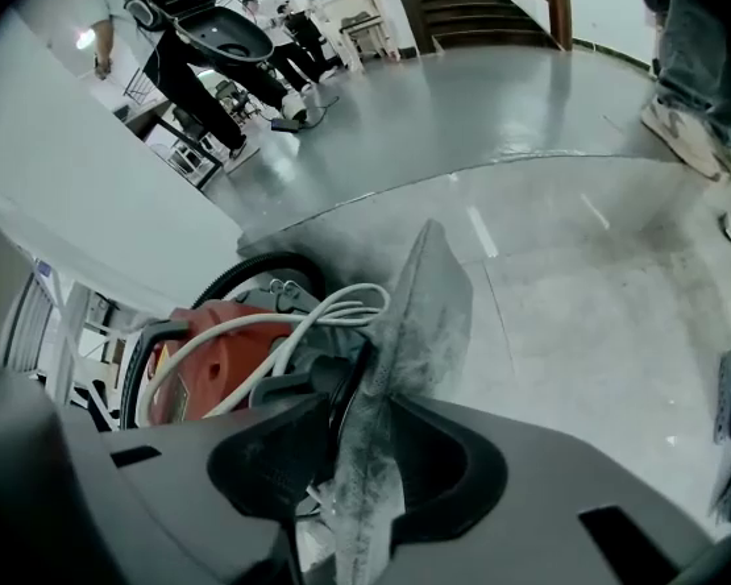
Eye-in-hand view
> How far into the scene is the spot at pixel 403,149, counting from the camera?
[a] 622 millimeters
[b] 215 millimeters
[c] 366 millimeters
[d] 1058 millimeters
c
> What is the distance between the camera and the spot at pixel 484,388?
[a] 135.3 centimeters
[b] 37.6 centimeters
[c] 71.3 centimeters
b
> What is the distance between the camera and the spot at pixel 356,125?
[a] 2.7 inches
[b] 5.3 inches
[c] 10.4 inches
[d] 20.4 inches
d
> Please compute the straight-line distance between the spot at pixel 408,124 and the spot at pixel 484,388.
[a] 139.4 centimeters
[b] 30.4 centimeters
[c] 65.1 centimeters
c
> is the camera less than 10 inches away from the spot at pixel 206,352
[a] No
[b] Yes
b
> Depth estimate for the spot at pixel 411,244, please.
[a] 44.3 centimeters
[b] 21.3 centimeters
a
